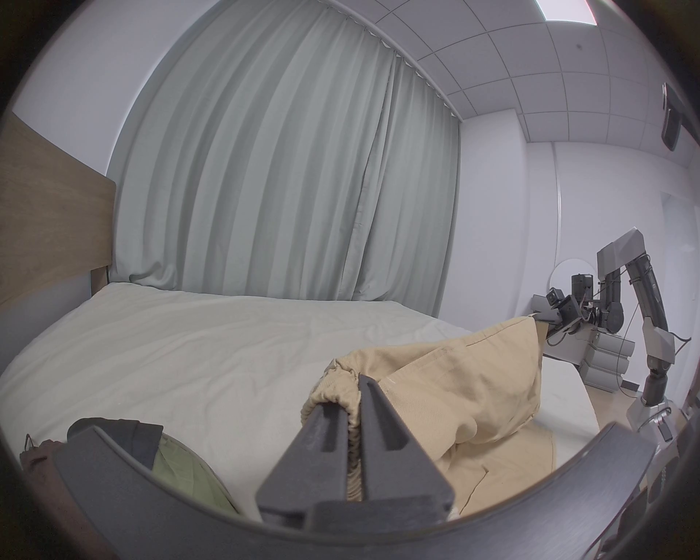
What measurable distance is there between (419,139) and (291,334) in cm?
195.1

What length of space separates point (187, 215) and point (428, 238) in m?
1.899

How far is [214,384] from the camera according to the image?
29.6 centimetres

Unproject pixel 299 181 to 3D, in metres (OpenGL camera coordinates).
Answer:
(-0.295, 0.582, -1.020)

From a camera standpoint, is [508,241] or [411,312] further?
[508,241]

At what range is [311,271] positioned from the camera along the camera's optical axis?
1.231 m

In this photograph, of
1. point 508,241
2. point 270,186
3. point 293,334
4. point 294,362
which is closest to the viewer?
point 294,362

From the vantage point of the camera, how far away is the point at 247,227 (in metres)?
0.924

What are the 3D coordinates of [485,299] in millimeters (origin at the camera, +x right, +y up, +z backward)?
(1485, -214, -1789)

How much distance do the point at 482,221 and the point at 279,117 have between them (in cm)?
216.6

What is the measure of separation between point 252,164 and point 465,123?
281.0cm

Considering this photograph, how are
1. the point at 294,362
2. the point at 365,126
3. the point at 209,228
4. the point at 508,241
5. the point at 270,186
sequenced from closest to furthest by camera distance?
the point at 294,362 < the point at 209,228 < the point at 270,186 < the point at 365,126 < the point at 508,241

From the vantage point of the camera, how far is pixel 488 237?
1.787 metres

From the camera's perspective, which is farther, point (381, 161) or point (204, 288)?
point (381, 161)

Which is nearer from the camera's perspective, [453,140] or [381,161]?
[381,161]

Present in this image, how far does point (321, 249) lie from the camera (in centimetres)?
123.6

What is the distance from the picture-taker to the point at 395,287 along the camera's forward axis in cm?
167.2

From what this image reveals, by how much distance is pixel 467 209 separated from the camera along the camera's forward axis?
192.7 centimetres

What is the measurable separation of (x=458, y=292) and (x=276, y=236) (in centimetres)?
194.7

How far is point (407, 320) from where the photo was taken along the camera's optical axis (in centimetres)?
112.4

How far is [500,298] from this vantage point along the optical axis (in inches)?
67.60

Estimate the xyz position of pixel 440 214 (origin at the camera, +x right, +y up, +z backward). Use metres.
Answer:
(0.963, 0.705, -1.838)

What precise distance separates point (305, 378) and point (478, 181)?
8.492 feet
